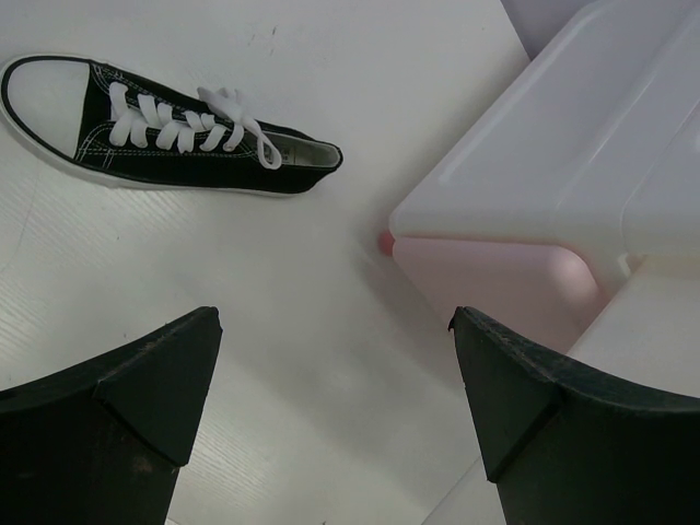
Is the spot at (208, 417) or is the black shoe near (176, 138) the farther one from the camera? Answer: The spot at (208, 417).
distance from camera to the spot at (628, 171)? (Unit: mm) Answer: 237 mm.
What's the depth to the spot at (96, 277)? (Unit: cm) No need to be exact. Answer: 36 cm.
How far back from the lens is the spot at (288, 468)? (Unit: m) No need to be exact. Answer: 0.46 m.
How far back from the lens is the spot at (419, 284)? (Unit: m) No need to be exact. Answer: 0.41 m.
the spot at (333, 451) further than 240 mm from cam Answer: Yes.
